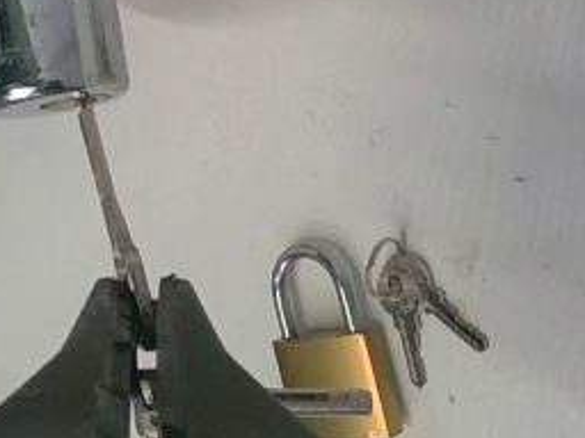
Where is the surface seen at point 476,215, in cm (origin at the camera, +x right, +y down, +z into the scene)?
(4.6, -0.1, 23.5)

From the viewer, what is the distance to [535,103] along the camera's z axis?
0.22 m

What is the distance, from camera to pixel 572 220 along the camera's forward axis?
22.0 cm

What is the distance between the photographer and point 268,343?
0.963ft

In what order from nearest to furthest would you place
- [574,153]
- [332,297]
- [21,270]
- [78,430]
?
1. [78,430]
2. [574,153]
3. [332,297]
4. [21,270]

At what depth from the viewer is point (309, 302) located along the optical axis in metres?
0.28

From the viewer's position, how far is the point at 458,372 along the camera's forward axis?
0.815 feet

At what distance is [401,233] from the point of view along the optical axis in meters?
0.25

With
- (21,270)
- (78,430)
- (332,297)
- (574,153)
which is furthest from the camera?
(21,270)

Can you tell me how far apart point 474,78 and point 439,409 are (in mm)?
91

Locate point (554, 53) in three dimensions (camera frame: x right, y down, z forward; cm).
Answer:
(5.9, -3.8, 21.4)

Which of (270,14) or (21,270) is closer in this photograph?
(270,14)

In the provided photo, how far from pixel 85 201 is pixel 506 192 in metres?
0.18

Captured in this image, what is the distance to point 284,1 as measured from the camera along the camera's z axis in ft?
0.86

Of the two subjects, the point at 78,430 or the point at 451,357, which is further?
the point at 451,357

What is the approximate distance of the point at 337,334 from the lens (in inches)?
10.36

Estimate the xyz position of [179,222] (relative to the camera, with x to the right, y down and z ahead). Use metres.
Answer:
(-0.040, 0.001, 0.311)

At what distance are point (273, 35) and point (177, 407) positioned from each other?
0.19m

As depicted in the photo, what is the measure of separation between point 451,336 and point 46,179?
0.620 ft

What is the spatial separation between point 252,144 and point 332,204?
34 mm

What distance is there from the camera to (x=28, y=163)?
36.8 centimetres

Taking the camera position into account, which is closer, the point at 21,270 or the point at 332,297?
the point at 332,297

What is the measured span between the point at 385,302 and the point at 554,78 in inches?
3.07
